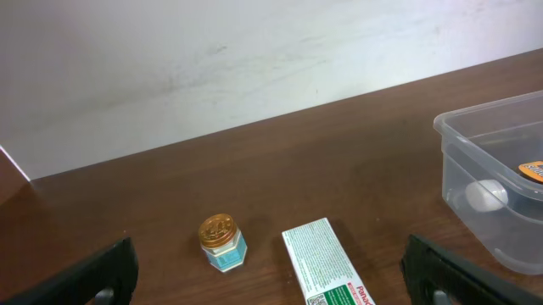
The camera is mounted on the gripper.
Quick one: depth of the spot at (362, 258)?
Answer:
It's 10.7 in away.
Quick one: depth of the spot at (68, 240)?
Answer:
It's 16.4 in away.
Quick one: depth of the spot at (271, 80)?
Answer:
It's 22.9 in away.
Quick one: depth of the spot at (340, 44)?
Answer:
It's 21.9 in away.
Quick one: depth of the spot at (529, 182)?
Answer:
It's 7.3 in away.
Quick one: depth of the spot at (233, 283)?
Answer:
It's 11.1 in away.
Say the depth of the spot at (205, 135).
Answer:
The camera is 24.7 in from the spot at (205, 135).
